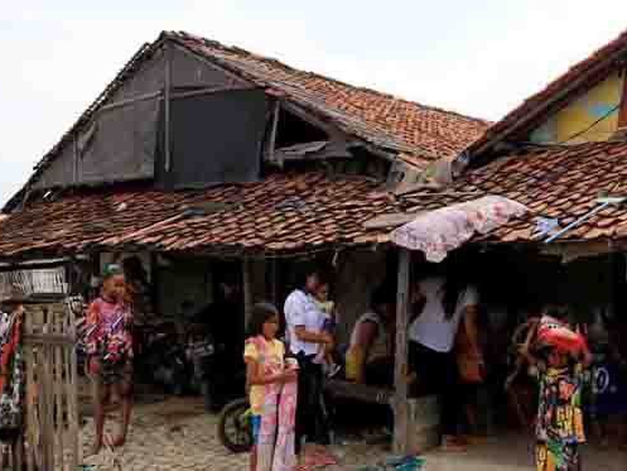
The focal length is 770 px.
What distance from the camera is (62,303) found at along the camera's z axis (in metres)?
5.49

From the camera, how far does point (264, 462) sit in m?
6.16

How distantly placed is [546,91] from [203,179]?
17.1 ft

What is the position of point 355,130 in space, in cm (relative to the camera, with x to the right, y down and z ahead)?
(54, -136, 1005)

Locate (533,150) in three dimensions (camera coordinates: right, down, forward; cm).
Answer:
(271, -104, 958)

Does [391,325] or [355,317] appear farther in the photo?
[355,317]

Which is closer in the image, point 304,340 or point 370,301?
point 304,340

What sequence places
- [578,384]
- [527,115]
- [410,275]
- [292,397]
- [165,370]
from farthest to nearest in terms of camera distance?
[165,370] > [527,115] > [410,275] > [292,397] > [578,384]

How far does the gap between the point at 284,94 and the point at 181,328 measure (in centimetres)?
373

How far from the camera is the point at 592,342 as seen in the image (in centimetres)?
740

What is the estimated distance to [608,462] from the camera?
22.6 feet

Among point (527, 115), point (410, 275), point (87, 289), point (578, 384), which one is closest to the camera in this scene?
point (578, 384)

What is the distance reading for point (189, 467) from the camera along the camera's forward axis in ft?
24.4

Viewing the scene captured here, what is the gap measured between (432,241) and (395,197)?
2185mm

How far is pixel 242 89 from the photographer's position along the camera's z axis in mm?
11468

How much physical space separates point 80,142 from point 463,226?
363 inches

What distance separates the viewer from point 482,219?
701 centimetres

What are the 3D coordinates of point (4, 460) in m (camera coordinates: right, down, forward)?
(-2.29, 1.66, 5.67)

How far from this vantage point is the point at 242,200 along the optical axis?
10.4 m

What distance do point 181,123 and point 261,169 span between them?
1.88 metres

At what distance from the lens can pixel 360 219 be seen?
8064 mm

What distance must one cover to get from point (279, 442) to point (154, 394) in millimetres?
5636

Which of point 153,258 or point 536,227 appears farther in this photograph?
point 153,258
